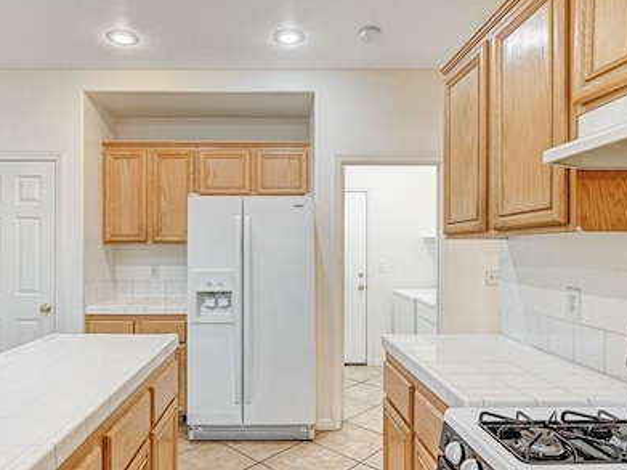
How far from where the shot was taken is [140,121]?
12.7 feet

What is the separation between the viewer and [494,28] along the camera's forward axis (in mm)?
1839

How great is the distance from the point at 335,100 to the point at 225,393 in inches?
86.9

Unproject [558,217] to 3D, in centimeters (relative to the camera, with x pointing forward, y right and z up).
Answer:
(145, 73, 5)

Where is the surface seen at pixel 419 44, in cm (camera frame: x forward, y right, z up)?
(303, 66, 120)

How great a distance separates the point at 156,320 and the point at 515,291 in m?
2.34

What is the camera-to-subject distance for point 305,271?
312cm

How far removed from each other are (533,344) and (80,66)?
3.28 m

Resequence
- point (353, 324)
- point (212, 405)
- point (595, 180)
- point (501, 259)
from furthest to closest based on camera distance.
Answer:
point (353, 324) > point (212, 405) > point (501, 259) > point (595, 180)

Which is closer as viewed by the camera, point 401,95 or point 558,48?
point 558,48

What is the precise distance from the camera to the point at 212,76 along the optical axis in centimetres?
330

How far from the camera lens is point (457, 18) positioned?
9.04ft

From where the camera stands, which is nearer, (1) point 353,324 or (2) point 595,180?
(2) point 595,180

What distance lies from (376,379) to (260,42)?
330cm

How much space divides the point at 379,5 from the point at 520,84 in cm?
119

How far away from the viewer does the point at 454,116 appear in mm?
2172

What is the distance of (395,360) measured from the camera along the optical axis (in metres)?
2.00

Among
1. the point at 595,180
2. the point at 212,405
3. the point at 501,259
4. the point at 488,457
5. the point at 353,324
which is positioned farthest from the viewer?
the point at 353,324

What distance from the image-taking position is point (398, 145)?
3.38m

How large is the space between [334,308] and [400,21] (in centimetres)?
188

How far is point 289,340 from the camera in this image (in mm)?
3092

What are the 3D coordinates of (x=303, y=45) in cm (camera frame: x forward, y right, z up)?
(297, -7, 119)
